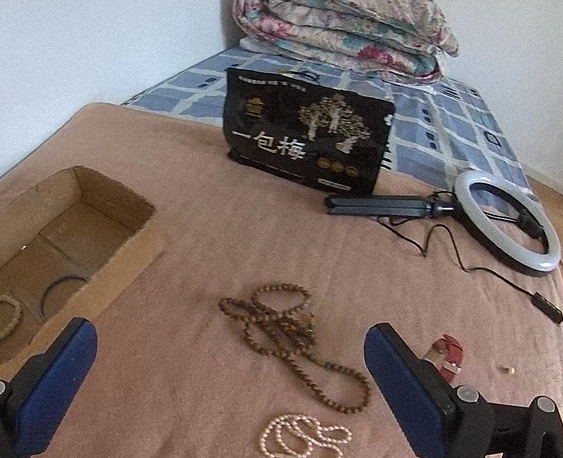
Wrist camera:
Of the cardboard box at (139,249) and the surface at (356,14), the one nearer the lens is the cardboard box at (139,249).
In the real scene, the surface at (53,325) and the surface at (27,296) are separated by 10.6 cm, point to point.
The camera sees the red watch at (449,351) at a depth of 25.7 cm.
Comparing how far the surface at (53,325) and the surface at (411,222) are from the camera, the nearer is the surface at (53,325).
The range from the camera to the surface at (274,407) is 25.7 cm.
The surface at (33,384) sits 5.9 cm from the camera.
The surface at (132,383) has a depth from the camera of 24.8 cm.
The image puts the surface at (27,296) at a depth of 27.6 cm.
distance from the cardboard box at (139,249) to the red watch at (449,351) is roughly 31.3 cm
